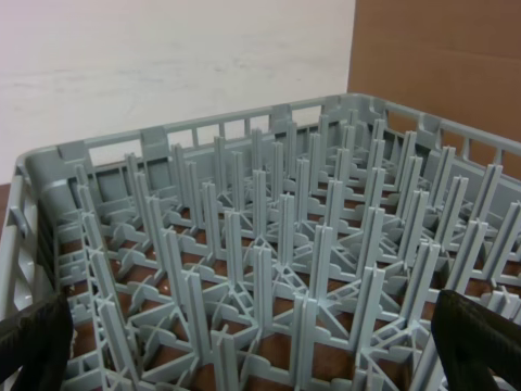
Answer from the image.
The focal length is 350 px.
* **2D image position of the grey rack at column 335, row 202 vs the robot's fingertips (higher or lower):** higher
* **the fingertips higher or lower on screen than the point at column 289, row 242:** lower
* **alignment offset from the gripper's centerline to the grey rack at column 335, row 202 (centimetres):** right 8; down 8
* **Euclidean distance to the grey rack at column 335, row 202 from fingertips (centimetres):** 27
